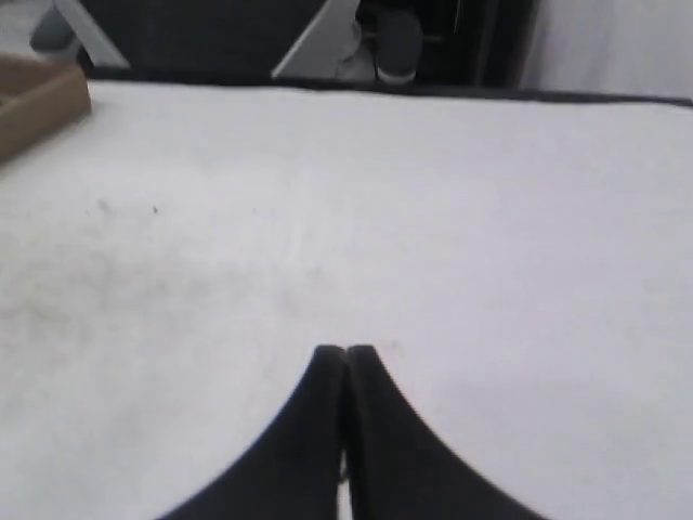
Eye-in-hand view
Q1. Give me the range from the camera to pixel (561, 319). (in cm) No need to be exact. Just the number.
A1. 32

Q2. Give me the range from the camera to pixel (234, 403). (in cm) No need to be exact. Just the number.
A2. 26

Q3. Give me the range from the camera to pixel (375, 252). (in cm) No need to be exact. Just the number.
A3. 36

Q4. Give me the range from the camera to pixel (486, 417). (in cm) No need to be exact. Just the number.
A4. 26

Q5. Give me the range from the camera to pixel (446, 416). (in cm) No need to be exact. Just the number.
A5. 26

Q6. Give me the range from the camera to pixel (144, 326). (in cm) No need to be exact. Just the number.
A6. 30

